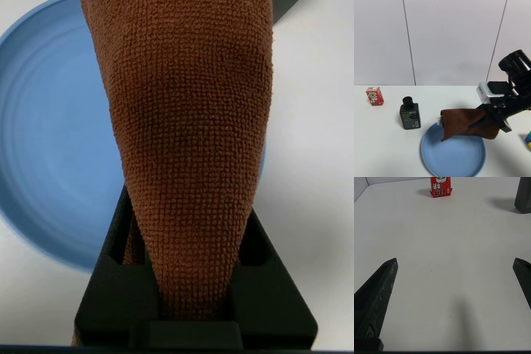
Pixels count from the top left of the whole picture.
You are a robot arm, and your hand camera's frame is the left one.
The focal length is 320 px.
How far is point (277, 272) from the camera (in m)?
0.076
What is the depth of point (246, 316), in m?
0.066
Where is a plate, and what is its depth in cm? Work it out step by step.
Position in the image: (39, 147)
Opposite edges: (17, 21), (69, 265)
Apparent span = sqrt((69 - 17)^2 + (265 - 21)^2) = 249 px
Actual span: about 16.2 cm
Distance from the camera = focal length * actual span / apparent span = 320 * 16.2 / 249 = 20.8 cm
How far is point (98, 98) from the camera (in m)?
0.243
